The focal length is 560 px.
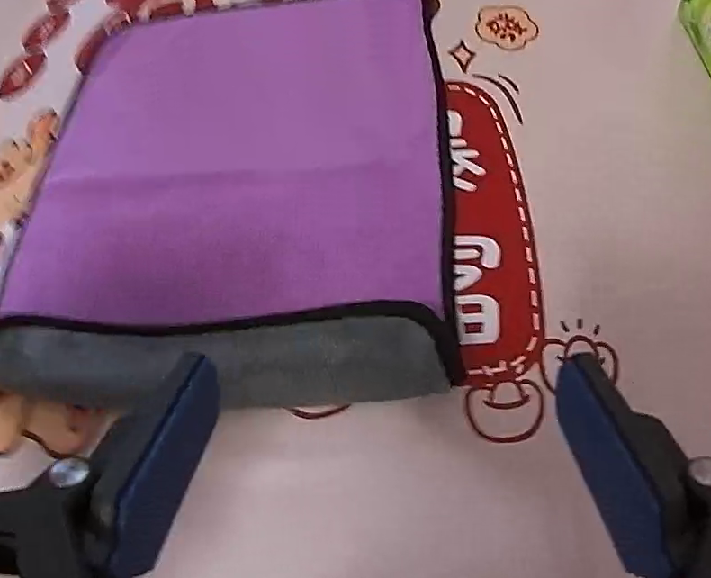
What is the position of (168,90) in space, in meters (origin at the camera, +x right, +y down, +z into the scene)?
(-0.143, -0.145, 0.378)

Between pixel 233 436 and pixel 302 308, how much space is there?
0.253ft

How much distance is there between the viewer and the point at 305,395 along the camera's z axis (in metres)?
0.27

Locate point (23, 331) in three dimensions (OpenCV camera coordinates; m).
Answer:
(-0.198, 0.032, 0.287)

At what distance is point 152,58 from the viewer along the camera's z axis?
0.40 metres

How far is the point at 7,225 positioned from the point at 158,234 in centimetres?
13.8

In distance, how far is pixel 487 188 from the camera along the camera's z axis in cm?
31.9

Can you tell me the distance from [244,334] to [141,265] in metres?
0.09

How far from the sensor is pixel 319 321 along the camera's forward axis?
10.84 inches

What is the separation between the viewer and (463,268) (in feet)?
0.98

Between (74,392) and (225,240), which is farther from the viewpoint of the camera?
(225,240)

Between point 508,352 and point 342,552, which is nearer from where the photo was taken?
point 342,552

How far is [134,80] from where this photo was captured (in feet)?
1.28

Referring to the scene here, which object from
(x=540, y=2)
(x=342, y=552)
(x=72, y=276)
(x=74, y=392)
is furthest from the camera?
(x=540, y=2)

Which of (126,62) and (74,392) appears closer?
(74,392)

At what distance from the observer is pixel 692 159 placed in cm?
31.2

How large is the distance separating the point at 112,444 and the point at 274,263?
22.3 cm

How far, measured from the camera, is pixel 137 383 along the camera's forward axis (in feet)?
0.89

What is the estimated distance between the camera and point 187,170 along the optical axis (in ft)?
1.12

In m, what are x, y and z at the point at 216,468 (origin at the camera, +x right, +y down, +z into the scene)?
(-0.070, 0.092, 0.264)

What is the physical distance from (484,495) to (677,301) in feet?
0.50

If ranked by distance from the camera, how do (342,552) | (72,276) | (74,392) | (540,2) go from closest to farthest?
(342,552)
(74,392)
(72,276)
(540,2)
